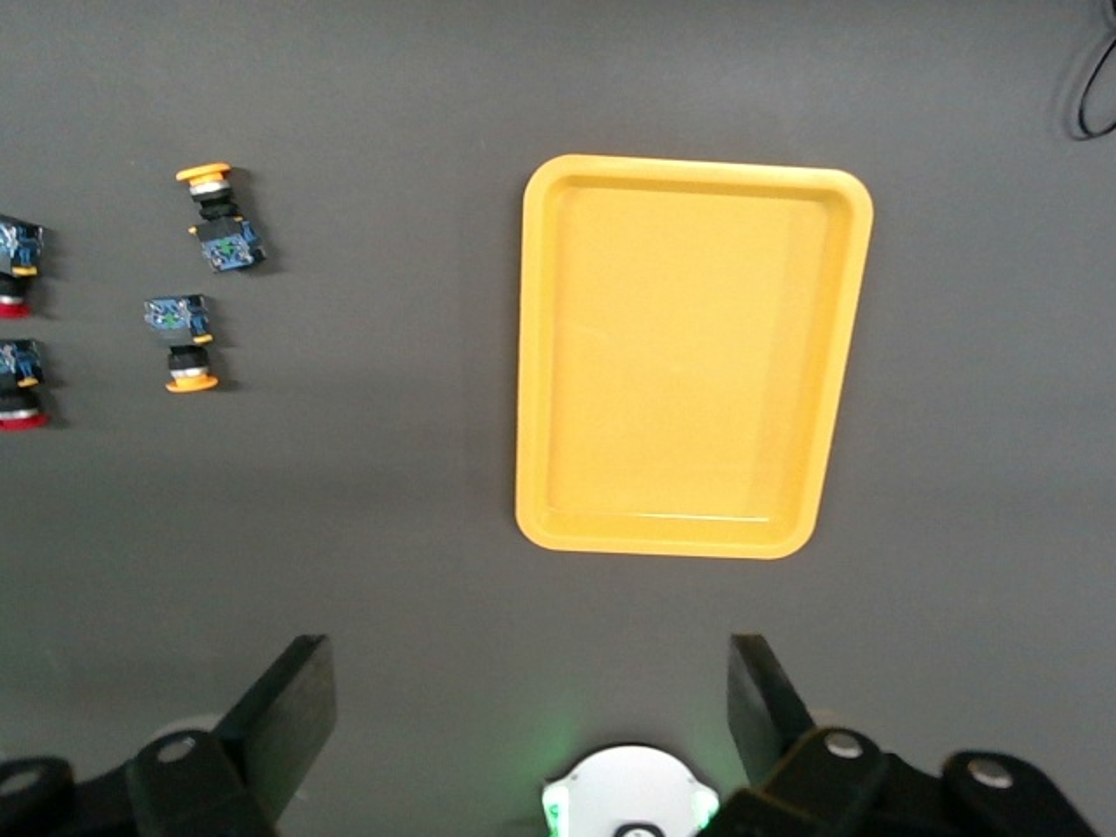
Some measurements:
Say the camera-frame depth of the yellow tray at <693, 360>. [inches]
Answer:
22.7 in
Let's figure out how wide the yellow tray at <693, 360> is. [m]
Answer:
0.268 m
